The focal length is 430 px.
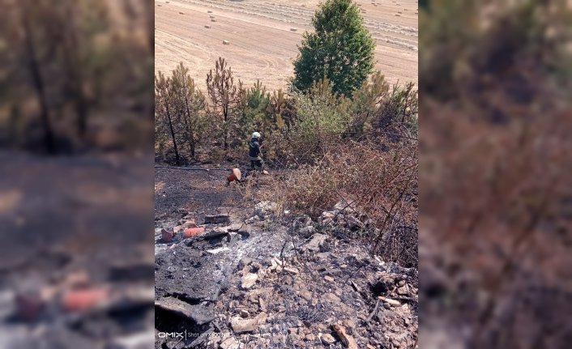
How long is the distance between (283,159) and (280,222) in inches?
80.5

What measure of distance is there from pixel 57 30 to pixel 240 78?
13.0 meters

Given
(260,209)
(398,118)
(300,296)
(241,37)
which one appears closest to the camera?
(300,296)

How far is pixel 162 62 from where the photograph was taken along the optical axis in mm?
13711

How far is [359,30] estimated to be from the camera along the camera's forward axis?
6820mm

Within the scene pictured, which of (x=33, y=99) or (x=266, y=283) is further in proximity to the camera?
(x=266, y=283)

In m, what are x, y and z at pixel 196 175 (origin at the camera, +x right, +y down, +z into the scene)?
(-1.21, 0.01, 5.82)

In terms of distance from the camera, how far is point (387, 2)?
26266 millimetres

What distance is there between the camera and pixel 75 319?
2.90 ft

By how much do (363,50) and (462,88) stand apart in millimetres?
6721

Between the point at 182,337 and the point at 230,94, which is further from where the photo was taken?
the point at 230,94

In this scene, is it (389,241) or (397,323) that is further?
(389,241)

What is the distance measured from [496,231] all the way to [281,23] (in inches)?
914

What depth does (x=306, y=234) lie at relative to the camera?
3572 millimetres

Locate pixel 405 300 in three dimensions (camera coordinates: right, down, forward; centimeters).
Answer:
(70, 74, 253)

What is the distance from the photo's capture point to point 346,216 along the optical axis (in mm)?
3652

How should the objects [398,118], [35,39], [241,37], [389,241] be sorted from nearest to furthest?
[35,39]
[389,241]
[398,118]
[241,37]

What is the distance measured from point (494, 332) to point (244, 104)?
19.5ft

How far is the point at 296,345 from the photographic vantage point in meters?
2.18

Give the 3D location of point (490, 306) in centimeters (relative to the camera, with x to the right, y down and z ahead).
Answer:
(30, 19, 62)

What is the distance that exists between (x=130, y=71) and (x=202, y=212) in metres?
3.86

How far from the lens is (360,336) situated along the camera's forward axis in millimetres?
2232

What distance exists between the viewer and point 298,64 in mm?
7168
